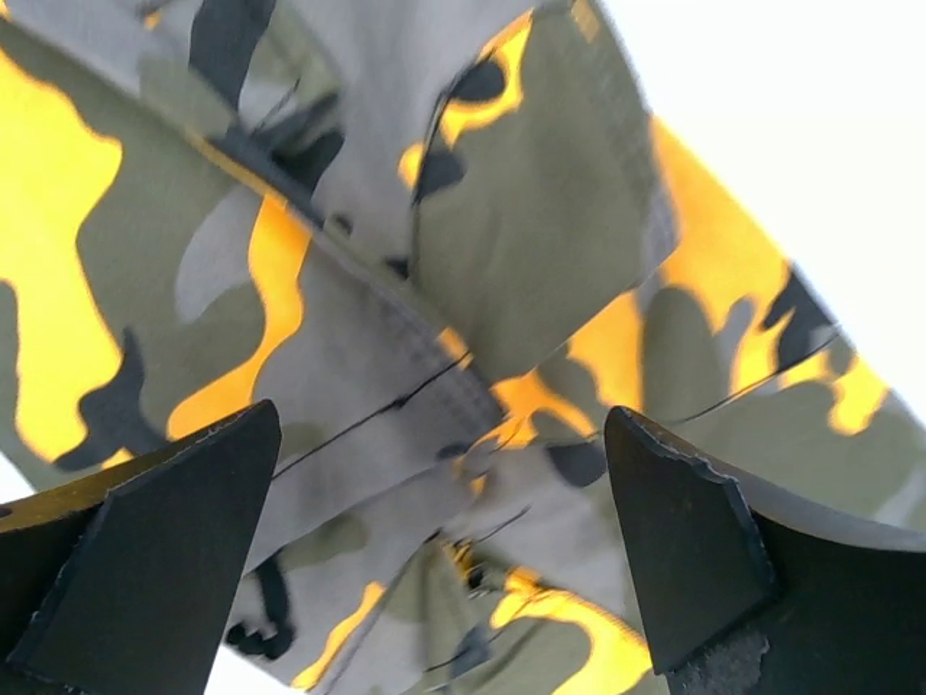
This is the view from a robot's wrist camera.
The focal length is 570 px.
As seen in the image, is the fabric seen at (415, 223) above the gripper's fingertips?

Yes.

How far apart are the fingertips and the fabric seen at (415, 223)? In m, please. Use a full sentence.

The distance from the fingertips to the fabric seen at (415, 223) is 0.051 m.

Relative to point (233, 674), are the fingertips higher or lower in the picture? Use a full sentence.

In the picture, the fingertips appear higher than point (233, 674).

